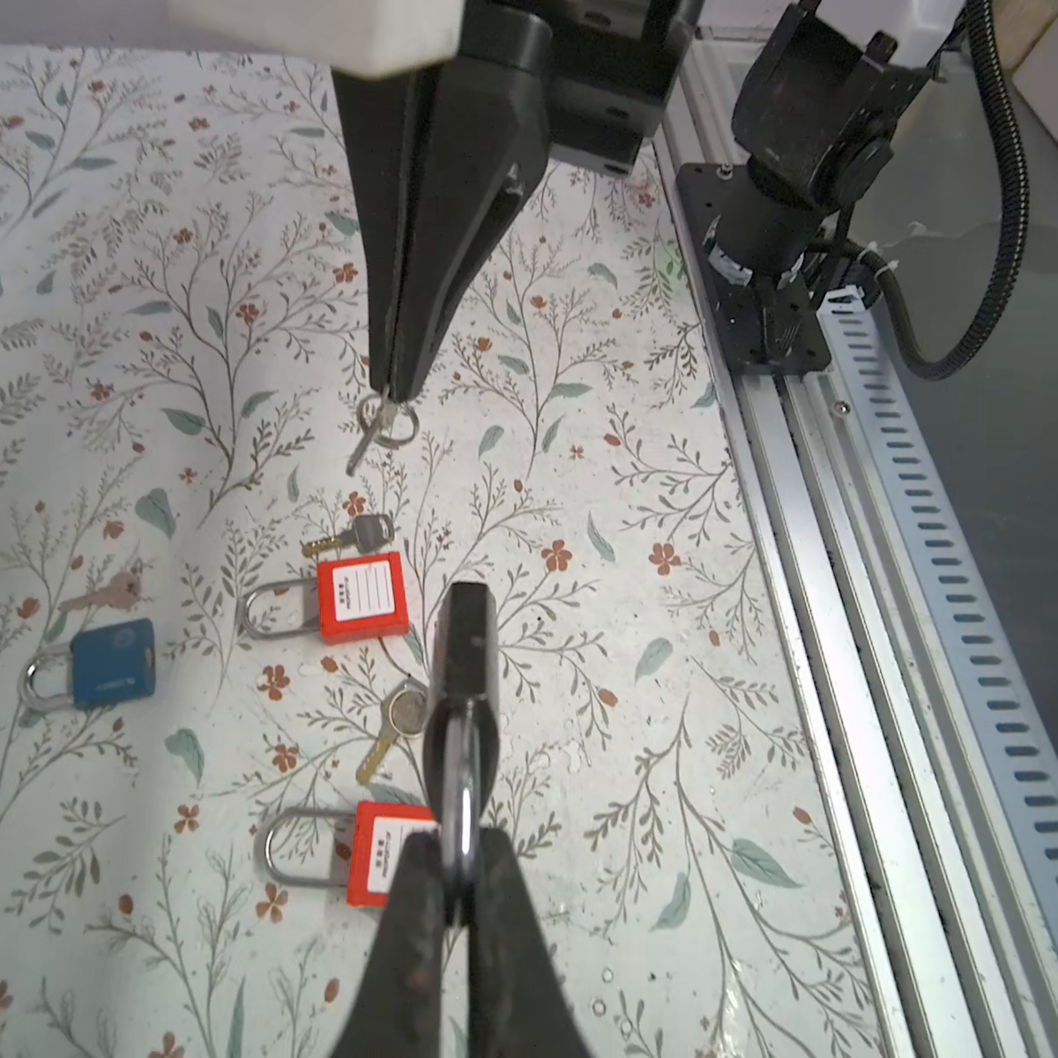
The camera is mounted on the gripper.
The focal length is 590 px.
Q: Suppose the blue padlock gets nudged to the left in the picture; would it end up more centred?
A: no
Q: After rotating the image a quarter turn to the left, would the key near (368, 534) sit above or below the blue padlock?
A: above
